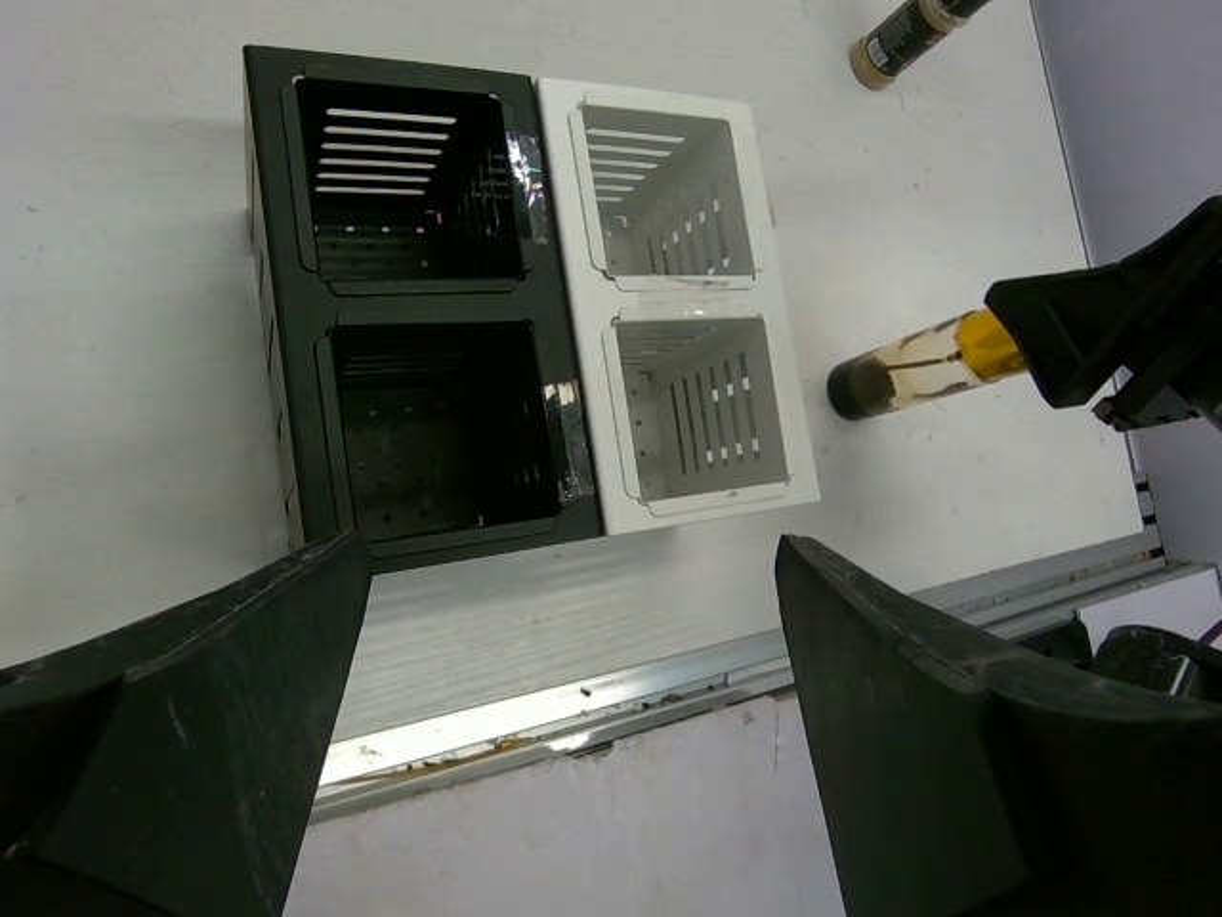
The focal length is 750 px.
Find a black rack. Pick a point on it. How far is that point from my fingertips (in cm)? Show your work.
Where the fingertips would meet: pixel (569, 550), depth ≈ 14.9 cm
Black rack: pixel (417, 335), depth ≈ 28.7 cm
Ahead = object depth − fingertip depth = 28.7 − 14.9 = 13.8 cm
Right of the fingertips ≈ -6.3 cm
Down from the fingertips ≈ -6.7 cm
Total distance = √(ahead² + right² + down²) = √(13.8² + (-6.3)² + (-6.7)²) = 16.6 cm
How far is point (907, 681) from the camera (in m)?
0.09
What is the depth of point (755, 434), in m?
0.35
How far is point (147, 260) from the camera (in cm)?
35.3
